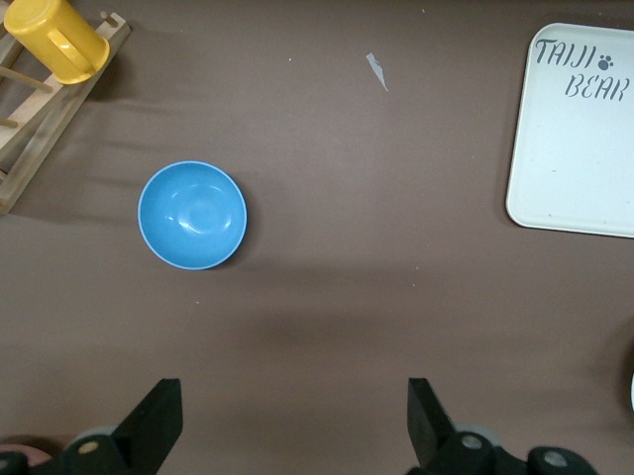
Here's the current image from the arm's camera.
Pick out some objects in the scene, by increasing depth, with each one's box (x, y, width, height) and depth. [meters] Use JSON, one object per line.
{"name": "yellow mug", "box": [4, 0, 106, 84], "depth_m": 0.391}
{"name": "wooden mug rack", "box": [0, 13, 131, 201], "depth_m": 0.464}
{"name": "blue bowl", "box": [138, 161, 109, 109], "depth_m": 0.510}
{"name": "white rectangular tray", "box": [506, 24, 128, 214], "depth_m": 0.518}

